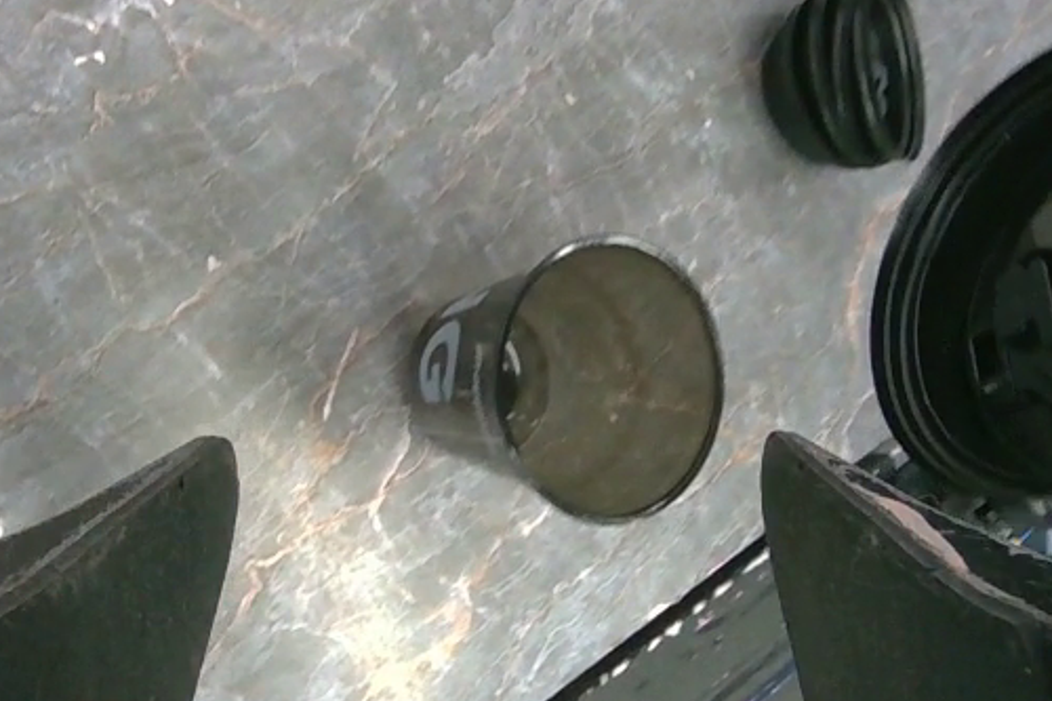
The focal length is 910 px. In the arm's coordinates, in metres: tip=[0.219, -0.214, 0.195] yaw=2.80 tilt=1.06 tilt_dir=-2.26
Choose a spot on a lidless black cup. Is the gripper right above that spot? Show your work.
Lidless black cup: at (569, 361)
Spot straight below the gripper: (218, 439)
Error right in the image ≈ 0.129 m
Error up in the image ≈ 0.028 m
Image right, in the arm's axes = (cos(yaw), sin(yaw)) = (cos(2.80), sin(2.80)) = (-0.942, 0.335)
Image up, in the arm's axes = (-sin(yaw), cos(yaw)) = (-0.335, -0.942)
Move = error right × image right + error up × image up = 0.129 × (-0.942, 0.335) + 0.028 × (-0.335, -0.942) = (-0.131, 0.017) m
Goal = tip + move = (0.219, -0.214) + (-0.131, 0.017) = (0.088, -0.197) m
Length of the move = √((-0.131)² + 0.017²) = 0.132 m
Lined up (within 0.02 m)? 0.132 ≥ 0.02, so no
